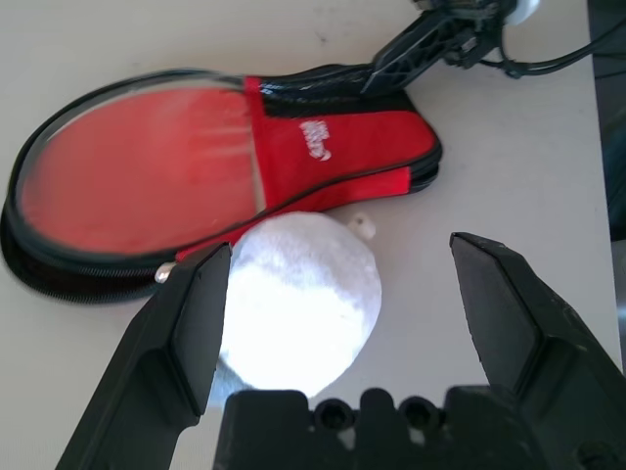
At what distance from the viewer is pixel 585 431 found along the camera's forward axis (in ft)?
0.221

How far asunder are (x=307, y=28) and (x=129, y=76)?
6.90 inches

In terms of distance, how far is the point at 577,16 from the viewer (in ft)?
1.283

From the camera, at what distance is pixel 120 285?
226 mm

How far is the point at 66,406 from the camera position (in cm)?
19.3

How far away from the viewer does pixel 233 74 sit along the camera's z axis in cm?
34.0

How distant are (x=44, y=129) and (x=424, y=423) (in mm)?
335

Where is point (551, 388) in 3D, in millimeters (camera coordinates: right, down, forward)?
(47, 30, 75)

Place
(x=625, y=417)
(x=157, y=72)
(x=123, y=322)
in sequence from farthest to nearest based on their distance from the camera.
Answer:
(x=157, y=72)
(x=123, y=322)
(x=625, y=417)

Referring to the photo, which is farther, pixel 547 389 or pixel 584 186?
pixel 584 186

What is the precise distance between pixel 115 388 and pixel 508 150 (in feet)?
1.010

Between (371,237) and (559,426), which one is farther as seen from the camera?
(371,237)

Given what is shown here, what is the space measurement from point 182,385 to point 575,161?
0.322m

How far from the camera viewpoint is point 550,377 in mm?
75

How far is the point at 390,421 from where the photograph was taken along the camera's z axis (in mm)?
60

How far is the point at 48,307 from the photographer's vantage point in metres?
0.221

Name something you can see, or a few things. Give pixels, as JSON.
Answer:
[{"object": "clear window", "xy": [147, 166]}]

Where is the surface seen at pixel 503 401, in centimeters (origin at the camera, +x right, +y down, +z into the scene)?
(3.0, 2.6, 6.0)
